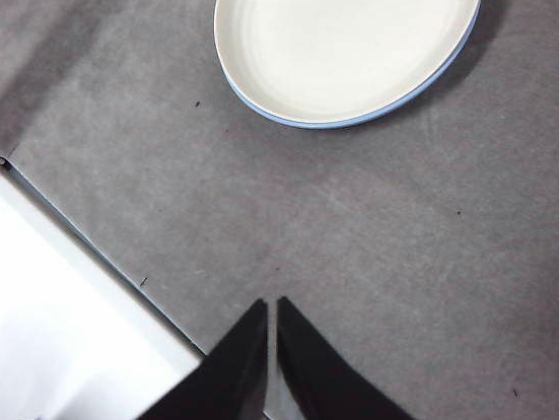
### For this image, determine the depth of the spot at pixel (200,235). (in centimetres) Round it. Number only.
36

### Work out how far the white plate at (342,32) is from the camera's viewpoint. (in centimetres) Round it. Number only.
36

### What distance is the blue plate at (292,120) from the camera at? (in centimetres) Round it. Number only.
33

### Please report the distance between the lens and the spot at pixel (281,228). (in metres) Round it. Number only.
0.34

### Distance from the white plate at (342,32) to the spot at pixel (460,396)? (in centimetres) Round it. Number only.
27

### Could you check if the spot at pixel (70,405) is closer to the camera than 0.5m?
yes

